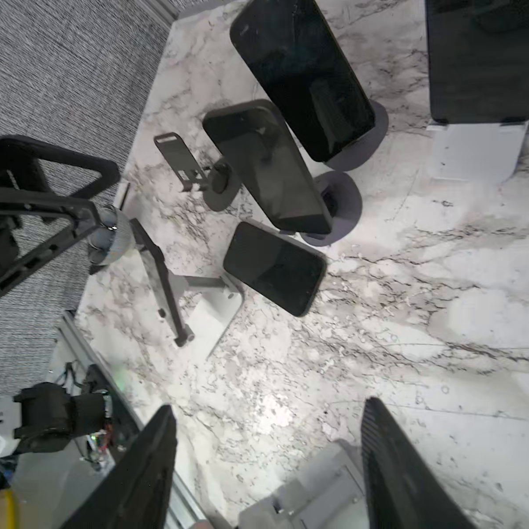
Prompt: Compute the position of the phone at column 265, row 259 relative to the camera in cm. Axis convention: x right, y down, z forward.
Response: (1.7, 0.7, 38.6)

